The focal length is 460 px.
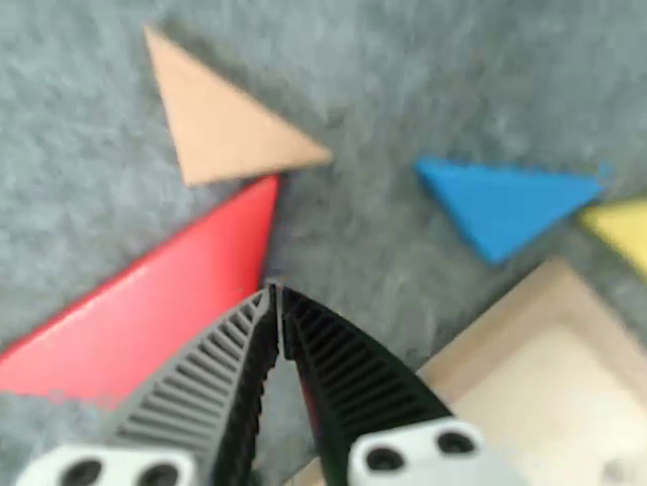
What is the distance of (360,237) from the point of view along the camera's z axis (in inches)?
4.75

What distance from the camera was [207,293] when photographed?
0.125m

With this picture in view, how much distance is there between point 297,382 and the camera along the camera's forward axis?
13.4cm

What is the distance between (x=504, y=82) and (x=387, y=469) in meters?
0.089

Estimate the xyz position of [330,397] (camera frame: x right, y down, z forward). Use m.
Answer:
(0.003, 0.031, 0.090)

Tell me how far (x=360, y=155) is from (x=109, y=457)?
0.082 metres

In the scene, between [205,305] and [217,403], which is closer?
[217,403]

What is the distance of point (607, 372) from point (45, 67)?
0.153 meters

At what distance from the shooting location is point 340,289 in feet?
0.413

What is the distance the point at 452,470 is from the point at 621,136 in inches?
3.55

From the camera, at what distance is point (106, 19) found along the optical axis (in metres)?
0.106

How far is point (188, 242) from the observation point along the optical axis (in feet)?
0.393

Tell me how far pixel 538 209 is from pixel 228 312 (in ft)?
0.262

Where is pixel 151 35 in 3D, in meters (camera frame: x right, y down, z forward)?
(-0.038, -0.047, 0.105)

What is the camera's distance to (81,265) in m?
0.124

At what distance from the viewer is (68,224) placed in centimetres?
12.0

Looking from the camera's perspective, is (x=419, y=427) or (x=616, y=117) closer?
(x=419, y=427)

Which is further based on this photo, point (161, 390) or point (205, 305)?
point (205, 305)

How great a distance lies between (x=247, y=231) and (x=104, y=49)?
54mm

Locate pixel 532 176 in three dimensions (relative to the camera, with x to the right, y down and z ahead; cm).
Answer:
(5.3, -1.5, 11.3)

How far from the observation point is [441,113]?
11.1cm
